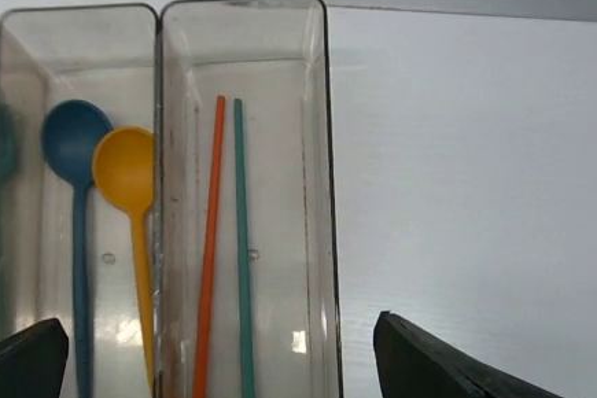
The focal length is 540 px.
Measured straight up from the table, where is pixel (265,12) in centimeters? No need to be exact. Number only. 5
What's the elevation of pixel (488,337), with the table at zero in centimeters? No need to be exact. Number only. 0
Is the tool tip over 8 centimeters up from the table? yep
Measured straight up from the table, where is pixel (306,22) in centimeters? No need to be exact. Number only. 4
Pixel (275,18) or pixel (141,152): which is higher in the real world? pixel (275,18)
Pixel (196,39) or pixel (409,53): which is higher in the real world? pixel (196,39)
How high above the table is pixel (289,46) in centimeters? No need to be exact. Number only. 2
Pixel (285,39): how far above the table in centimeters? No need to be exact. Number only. 3
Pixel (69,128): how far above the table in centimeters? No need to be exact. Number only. 2
